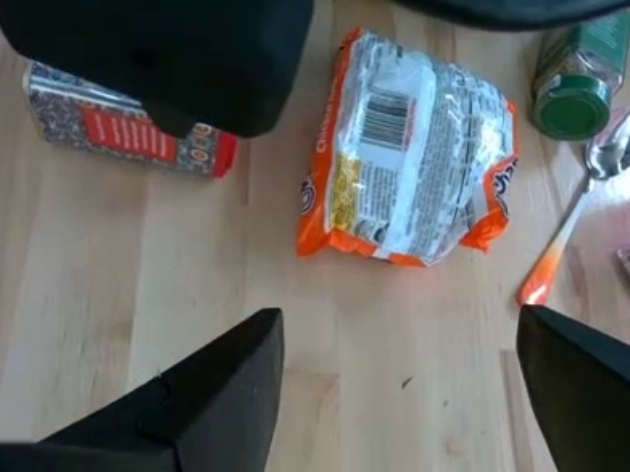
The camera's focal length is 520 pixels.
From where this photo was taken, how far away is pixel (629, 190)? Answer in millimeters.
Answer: 333
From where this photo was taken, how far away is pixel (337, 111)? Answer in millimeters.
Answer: 255
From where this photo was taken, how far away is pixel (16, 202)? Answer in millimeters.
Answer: 234
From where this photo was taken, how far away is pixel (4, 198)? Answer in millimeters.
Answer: 233
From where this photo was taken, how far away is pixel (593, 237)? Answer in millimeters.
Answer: 310
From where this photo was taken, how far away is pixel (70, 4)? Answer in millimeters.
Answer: 103
